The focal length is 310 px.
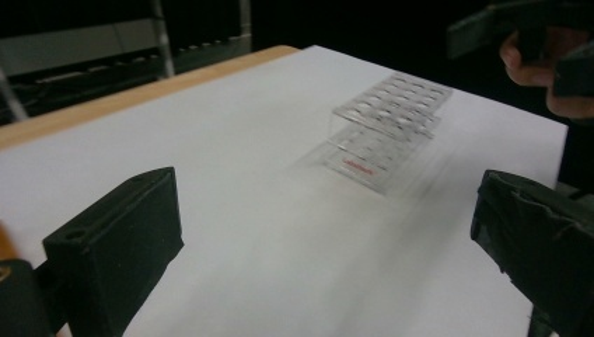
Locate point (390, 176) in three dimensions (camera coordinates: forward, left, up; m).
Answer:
(0.345, -0.106, -0.008)

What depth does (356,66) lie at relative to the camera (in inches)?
24.28

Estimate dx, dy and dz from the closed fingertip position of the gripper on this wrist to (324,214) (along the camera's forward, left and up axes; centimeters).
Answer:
(18.3, -1.7, -3.6)

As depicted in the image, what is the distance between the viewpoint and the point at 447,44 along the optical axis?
0.817 feet

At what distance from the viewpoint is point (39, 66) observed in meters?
1.392

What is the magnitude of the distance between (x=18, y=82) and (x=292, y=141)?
202.8 centimetres

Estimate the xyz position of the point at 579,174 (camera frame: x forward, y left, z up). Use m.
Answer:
(1.046, -0.978, -0.020)

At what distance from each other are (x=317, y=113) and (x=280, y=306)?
30.1 centimetres

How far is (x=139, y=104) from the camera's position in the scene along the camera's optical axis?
1.443 feet

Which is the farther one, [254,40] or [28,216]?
[254,40]

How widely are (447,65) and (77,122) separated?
0.962 metres

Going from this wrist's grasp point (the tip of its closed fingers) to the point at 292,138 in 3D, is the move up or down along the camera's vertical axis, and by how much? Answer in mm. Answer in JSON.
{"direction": "up", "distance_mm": 47}

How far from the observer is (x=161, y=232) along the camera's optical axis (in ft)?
0.260

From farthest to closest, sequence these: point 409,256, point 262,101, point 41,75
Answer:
point 41,75
point 262,101
point 409,256

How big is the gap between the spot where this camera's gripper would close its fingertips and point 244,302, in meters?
0.149

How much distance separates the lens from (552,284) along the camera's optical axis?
0.065m

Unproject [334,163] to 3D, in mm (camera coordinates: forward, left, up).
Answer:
(358, -44, 6)

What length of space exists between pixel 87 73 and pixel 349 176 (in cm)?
215.0

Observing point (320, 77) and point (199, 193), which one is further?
point (320, 77)

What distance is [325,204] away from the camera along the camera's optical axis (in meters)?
0.308

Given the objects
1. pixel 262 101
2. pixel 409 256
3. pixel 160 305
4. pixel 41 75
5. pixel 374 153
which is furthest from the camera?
pixel 41 75

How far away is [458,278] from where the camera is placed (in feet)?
0.817

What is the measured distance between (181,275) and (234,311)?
0.171 feet

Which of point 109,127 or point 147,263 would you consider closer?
point 147,263

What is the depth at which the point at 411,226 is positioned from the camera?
0.290 metres

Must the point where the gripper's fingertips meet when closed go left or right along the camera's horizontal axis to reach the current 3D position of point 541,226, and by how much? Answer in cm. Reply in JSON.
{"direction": "right", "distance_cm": 4.4}

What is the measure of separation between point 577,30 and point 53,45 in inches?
71.90
